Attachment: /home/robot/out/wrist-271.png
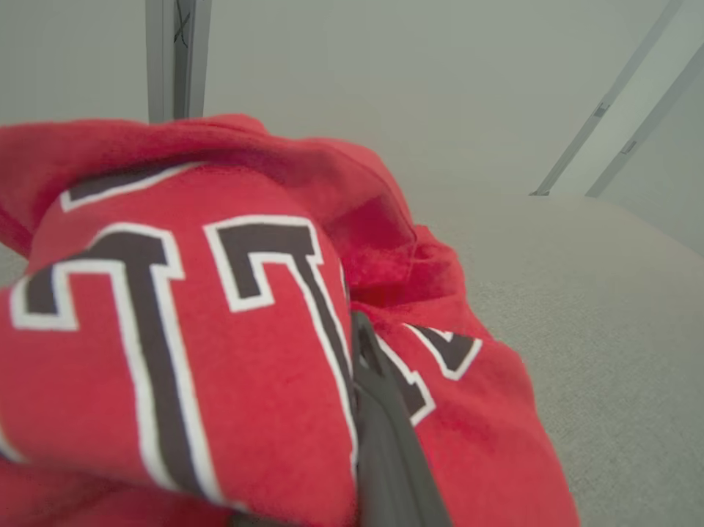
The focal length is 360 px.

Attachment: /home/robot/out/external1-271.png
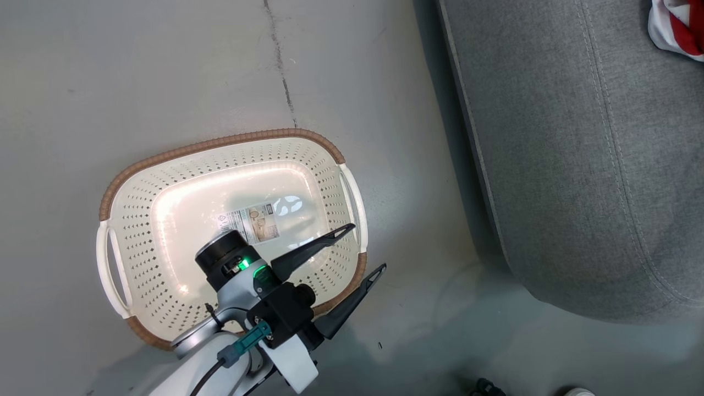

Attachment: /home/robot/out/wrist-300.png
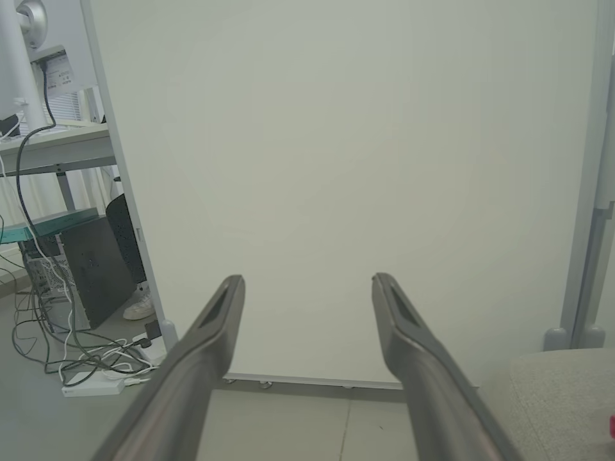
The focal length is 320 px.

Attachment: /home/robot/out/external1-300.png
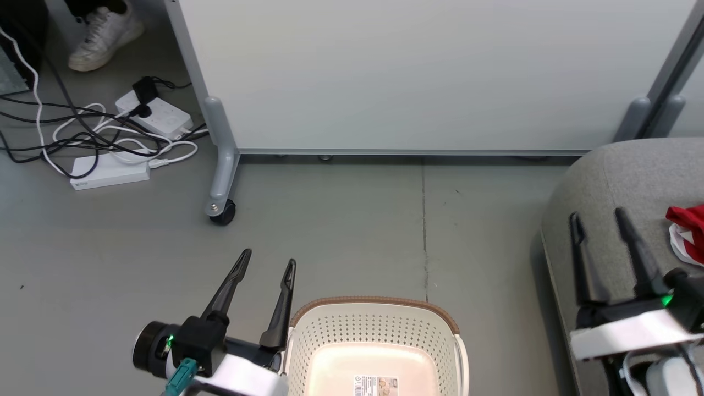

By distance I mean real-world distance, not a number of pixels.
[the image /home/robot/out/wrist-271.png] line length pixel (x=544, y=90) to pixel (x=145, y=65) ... 79cm
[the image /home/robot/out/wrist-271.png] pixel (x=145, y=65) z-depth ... 42cm
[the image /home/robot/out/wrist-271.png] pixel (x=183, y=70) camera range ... 45cm
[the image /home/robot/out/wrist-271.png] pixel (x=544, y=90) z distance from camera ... 80cm
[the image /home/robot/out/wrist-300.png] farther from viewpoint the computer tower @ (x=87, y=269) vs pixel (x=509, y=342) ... the computer tower @ (x=87, y=269)
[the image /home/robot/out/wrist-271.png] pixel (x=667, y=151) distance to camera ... 78cm
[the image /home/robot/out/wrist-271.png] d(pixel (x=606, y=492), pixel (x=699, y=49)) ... 92cm
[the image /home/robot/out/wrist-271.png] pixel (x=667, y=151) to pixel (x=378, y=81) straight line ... 66cm
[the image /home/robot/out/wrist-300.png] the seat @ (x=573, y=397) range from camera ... 33cm
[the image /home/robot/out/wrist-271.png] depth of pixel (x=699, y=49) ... 70cm
